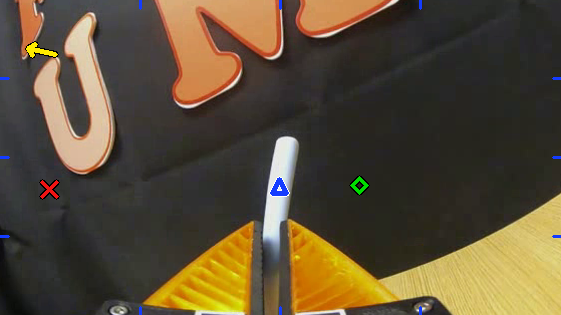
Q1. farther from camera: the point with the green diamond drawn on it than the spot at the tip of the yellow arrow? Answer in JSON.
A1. {"value": false}

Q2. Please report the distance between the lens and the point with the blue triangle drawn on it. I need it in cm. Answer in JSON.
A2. {"value_cm": 16}

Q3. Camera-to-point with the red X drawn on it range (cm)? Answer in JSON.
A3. {"value_cm": 64}

